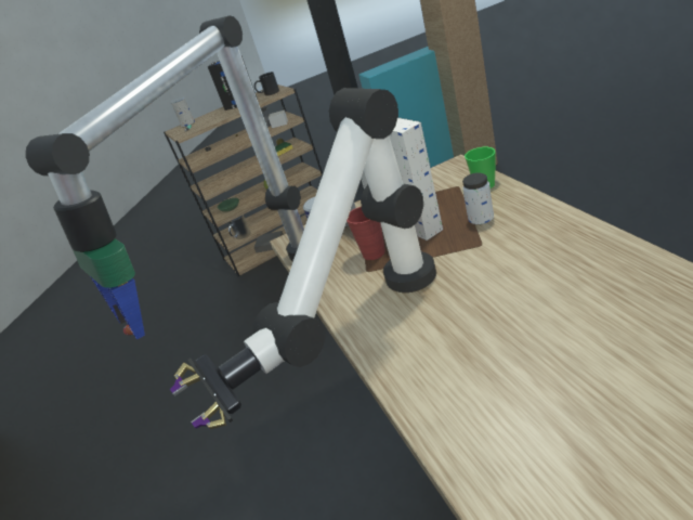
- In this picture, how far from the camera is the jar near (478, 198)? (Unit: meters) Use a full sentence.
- The jar near (478, 198) appears at a camera distance of 1.27 meters.
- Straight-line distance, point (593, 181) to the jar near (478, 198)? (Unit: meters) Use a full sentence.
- The Euclidean distance from point (593, 181) to the jar near (478, 198) measures 1.65 meters.
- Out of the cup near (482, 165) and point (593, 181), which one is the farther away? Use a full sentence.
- Out of the cup near (482, 165) and point (593, 181), the one further from the camera is point (593, 181).
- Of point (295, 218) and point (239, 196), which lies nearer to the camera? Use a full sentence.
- Between point (295, 218) and point (239, 196), the one more in the foreground is point (295, 218).
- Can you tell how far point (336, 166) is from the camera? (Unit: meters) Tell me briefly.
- The scene depth at point (336, 166) is 0.97 meters.
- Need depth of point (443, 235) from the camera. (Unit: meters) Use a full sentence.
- Judging by eye, point (443, 235) is 1.32 meters from the camera.
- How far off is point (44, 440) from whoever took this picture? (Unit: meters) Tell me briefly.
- Point (44, 440) is at a depth of 2.18 meters.
